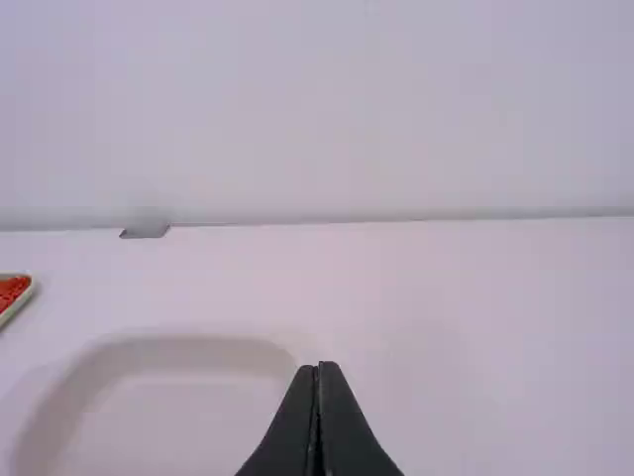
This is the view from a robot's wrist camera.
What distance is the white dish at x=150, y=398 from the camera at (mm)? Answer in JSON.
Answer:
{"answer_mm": 314}
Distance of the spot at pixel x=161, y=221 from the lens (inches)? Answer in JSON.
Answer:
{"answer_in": 23.4}
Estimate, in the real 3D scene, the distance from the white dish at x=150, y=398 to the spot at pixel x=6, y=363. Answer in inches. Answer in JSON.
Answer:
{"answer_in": 6.1}
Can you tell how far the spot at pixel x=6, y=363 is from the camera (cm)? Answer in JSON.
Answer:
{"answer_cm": 35.3}
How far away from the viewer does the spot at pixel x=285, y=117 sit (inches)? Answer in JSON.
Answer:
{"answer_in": 20.6}
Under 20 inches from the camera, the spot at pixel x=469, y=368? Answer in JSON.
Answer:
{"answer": true}
